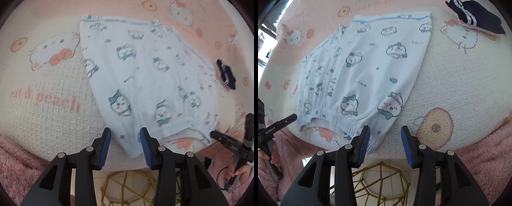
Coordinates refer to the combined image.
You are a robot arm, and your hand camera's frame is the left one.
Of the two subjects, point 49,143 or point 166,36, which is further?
point 166,36

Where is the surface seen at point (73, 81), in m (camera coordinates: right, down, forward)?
(-0.072, -0.032, 0.120)

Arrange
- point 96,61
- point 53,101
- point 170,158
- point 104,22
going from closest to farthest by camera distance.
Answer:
point 170,158, point 53,101, point 96,61, point 104,22

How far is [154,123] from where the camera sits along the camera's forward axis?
13.5 centimetres

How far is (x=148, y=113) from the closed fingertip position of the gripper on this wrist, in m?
0.041

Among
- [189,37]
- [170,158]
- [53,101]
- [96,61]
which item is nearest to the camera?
[170,158]

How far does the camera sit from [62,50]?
127 millimetres

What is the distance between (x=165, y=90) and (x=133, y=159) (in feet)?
0.387

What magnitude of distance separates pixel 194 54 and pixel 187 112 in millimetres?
219

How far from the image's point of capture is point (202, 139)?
15.5cm

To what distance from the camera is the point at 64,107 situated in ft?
0.358

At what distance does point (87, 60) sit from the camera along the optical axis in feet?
0.432

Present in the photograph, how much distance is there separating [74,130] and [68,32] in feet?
0.656

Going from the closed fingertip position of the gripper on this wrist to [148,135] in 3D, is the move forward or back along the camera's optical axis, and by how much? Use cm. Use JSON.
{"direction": "back", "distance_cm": 3.3}

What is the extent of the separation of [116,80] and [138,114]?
5.7 cm

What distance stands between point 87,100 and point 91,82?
0.026 meters

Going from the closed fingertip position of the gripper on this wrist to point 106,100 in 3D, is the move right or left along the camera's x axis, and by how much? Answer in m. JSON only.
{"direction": "left", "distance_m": 0.024}

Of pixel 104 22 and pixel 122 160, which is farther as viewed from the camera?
pixel 104 22

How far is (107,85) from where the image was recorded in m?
0.129

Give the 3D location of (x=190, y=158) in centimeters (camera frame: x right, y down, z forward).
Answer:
(5.3, 4.5, 5.8)

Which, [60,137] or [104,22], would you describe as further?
[104,22]

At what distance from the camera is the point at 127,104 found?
129 mm

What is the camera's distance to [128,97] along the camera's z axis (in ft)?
0.434

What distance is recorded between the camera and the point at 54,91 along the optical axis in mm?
110

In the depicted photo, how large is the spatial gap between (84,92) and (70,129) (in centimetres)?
5.2

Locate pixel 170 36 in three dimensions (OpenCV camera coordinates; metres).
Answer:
(0.132, -0.200, 0.213)

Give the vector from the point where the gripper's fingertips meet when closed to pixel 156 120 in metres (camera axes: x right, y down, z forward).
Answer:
(0.046, -0.011, 0.006)
